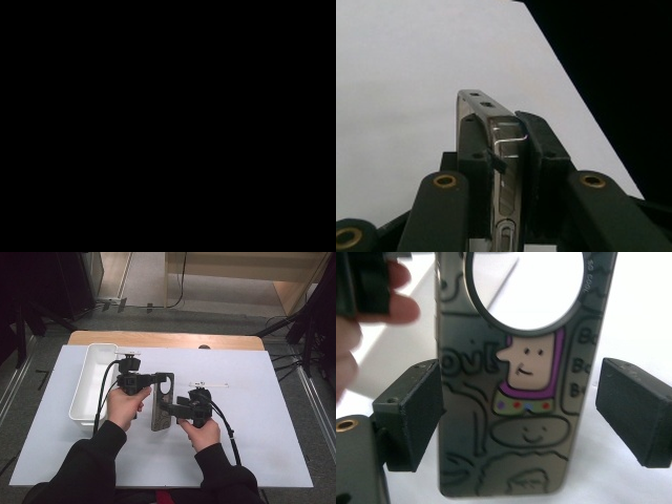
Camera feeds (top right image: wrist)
1. How much further away from here is the point at column 483, row 42 than the point at column 423, row 8? Report lengths in centimeters. Answer in JSON.
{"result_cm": 5.2}
2. what is distance of the point at column 413, row 96 to the camera
Report lengths in centimeters. Answer in JSON.
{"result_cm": 26.9}
3. Is the point at column 568, row 93 or is the point at column 580, row 160 the farther one from the camera? Answer in JSON.
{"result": "point at column 568, row 93"}
